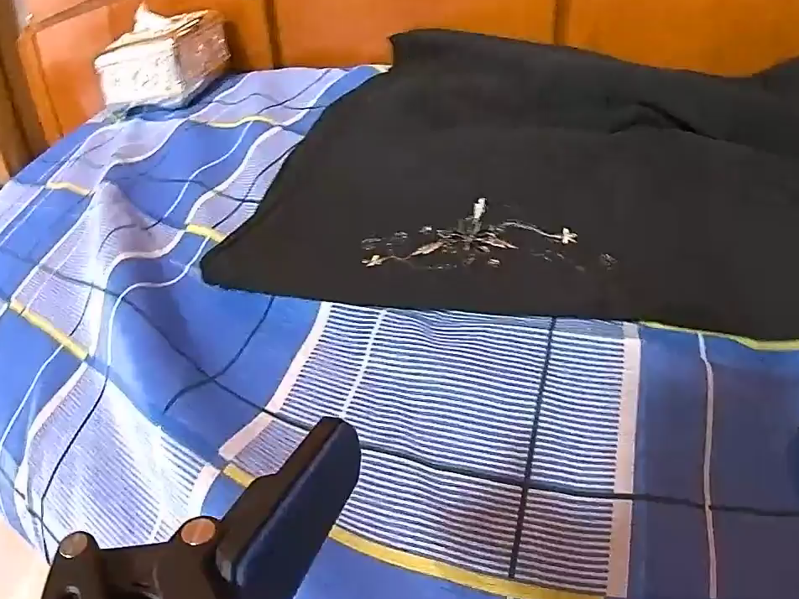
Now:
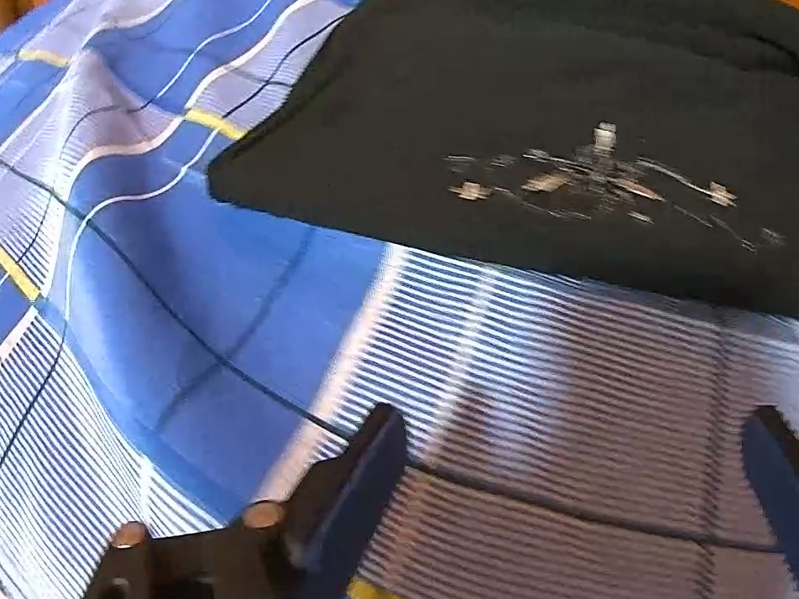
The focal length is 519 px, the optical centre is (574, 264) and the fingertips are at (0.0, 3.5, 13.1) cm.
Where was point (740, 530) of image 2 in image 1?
[552, 476]
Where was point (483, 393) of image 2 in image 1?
[372, 388]
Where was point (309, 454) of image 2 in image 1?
[263, 430]
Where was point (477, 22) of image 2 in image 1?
[394, 134]
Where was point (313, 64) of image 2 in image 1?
[274, 183]
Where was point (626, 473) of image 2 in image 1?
[466, 436]
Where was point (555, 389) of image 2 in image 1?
[420, 383]
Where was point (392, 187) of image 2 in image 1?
[325, 264]
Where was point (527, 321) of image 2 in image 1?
[406, 341]
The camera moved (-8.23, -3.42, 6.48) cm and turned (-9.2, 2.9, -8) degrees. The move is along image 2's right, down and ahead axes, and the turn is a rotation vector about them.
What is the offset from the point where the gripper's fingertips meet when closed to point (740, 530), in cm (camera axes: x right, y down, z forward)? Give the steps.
Match in image 1: (552, 476)
Lens distortion: too large to triangulate
Estimated depth ~ 14.6 cm
Right of the camera ~ 5.4 cm
Down from the camera ~ 8.6 cm
Offset = (right, down, depth) - fingertips = (5.4, 8.6, 14.6) - (0.0, 3.5, 13.1) = (5.4, 5.1, 1.5) cm
Is that point where the fingertips would close? no
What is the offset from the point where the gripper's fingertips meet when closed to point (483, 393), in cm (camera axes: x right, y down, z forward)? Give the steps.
Match in image 1: (372, 388)
Lens distortion: too large to triangulate
Estimated depth ~ 16.6 cm
Right of the camera = (x - centre x) * depth / focal length = (483 - 574) * 16.6 / 519 = -2.9 cm
Down from the camera = (y - centre y) * depth / focal length = (393 - 264) * 16.6 / 519 = 4.1 cm
Offset = (right, down, depth) - fingertips = (-2.9, 4.1, 16.6) - (0.0, 3.5, 13.1) = (-2.9, 0.6, 3.5) cm
Is that point where the fingertips would close? no
